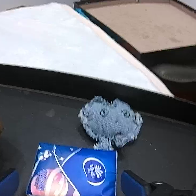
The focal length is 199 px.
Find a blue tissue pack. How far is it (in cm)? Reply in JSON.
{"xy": [75, 175], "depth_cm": 15.6}
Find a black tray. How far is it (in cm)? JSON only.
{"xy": [157, 135], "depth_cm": 20.9}
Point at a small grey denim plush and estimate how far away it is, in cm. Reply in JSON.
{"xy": [111, 120], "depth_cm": 19.7}
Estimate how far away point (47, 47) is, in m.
0.344
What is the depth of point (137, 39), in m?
0.416
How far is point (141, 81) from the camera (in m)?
0.276
